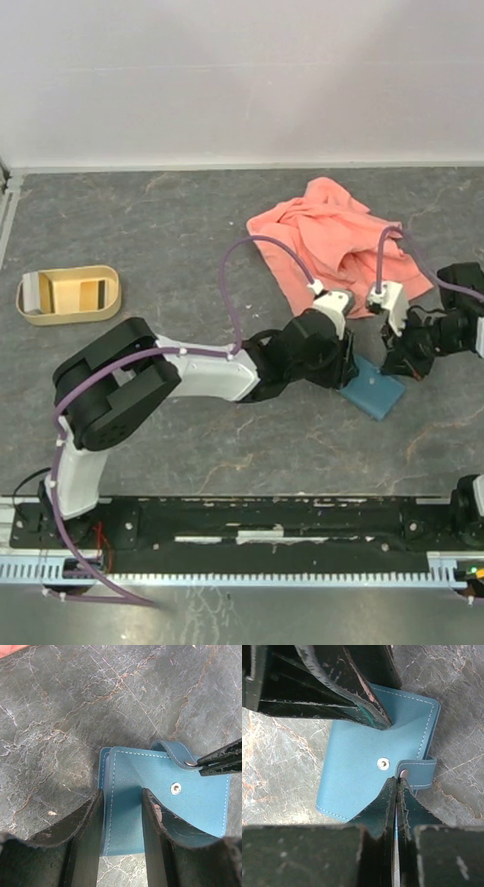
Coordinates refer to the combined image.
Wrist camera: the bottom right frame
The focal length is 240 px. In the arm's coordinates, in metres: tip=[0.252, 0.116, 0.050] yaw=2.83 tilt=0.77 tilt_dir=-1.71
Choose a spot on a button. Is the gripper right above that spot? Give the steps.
Button: pixel (383, 764)
Spot straight below the gripper: (406, 769)
Error right in the image ≈ -0.013 m
Error up in the image ≈ 0.007 m
Image right, in the arm's axes = (cos(yaw), sin(yaw)) = (cos(2.83), sin(2.83)) = (-0.952, 0.307)
Image up, in the arm's axes = (-sin(yaw), cos(yaw)) = (-0.307, -0.952)
Move = error right · image right + error up · image up = -0.013 · (-0.952, 0.307) + 0.007 · (-0.307, -0.952) = (0.010, -0.011) m
Target = tip + move = (0.252, 0.116) + (0.010, -0.011) = (0.262, 0.105) m
Length of the move = √(0.010² + (-0.011)²) = 0.015 m
Lined up (within 0.02 m)? 0.015 < 0.02, so yes
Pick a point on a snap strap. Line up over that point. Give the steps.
Snap strap: pixel (417, 773)
Spot straight below the gripper: (406, 769)
Error right in the image ≈ 0.011 m
Error up in the image ≈ 0.004 m
Image right, in the arm's axes = (cos(yaw), sin(yaw)) = (cos(2.83), sin(2.83)) = (-0.952, 0.307)
Image up, in the arm's axes = (-sin(yaw), cos(yaw)) = (-0.307, -0.952)
Move = error right · image right + error up · image up = 0.011 · (-0.952, 0.307) + 0.004 · (-0.307, -0.952) = (-0.012, 0.000) m
Target = tip + move = (0.252, 0.116) + (-0.012, 0.000) = (0.240, 0.116) m
Length of the move = √((-0.012)² + 0.000²) = 0.012 m
Lined up already (within 0.02 m)? 0.012 < 0.02, so yes
